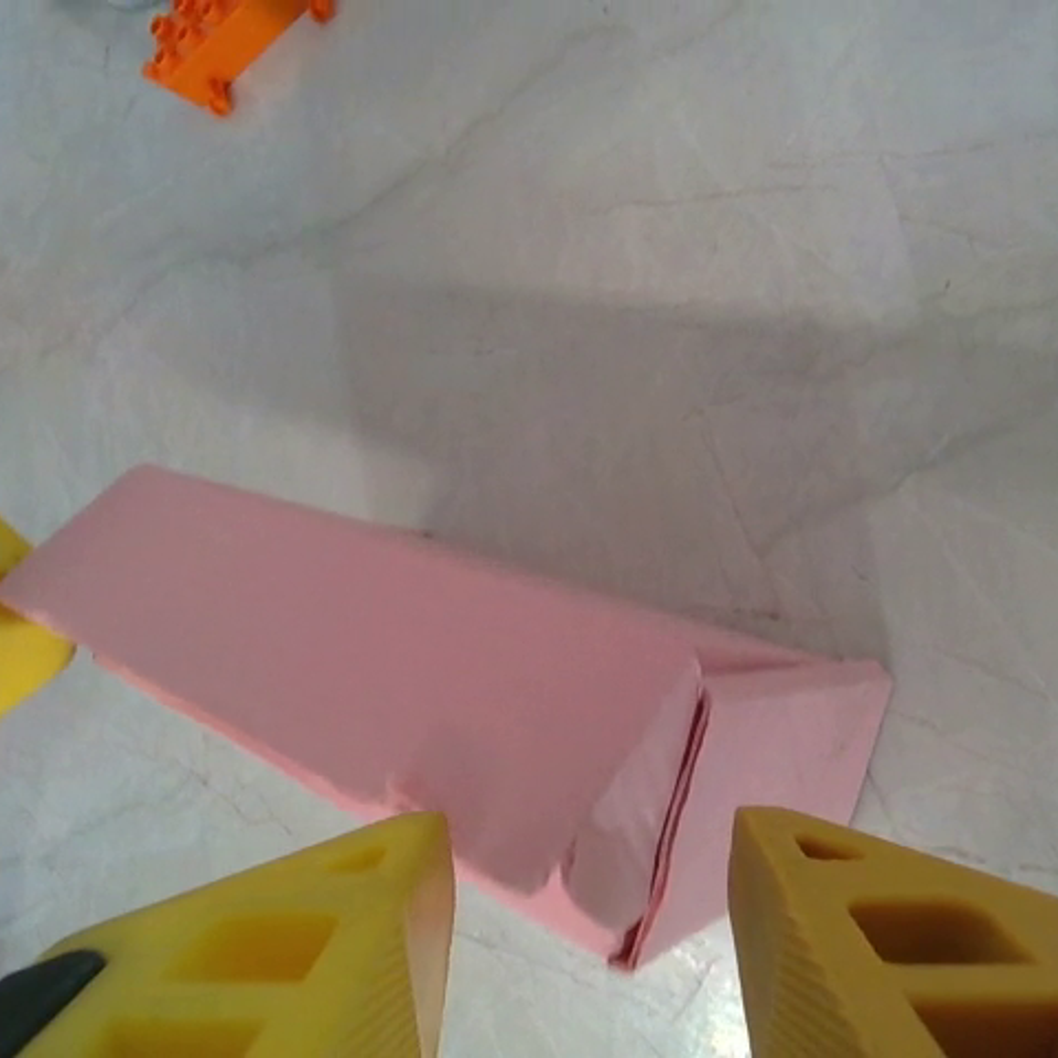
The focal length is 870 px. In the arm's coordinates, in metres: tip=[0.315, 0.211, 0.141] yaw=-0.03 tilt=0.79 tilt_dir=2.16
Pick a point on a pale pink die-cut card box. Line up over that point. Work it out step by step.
Pale pink die-cut card box: pixel (587, 732)
Spot straight below the gripper: (710, 813)
Error right in the image ≈ -0.012 m
Error up in the image ≈ 0.012 m
Image right, in the arm's axes = (cos(yaw), sin(yaw)) = (cos(-0.03), sin(-0.03)) = (1.000, -0.030)
Image up, in the arm's axes = (-sin(yaw), cos(yaw)) = (0.030, 1.000)
Move = error right × image right + error up × image up = -0.012 × (1.000, -0.030) + 0.012 × (0.030, 1.000) = (-0.012, 0.012) m
Goal = tip + move = (0.315, 0.211) + (-0.012, 0.012) = (0.303, 0.223) m
Length of the move = √((-0.012)² + 0.012²) = 0.017 m
Lined up before moving (within 0.02 m)? 0.017 < 0.02, so yes
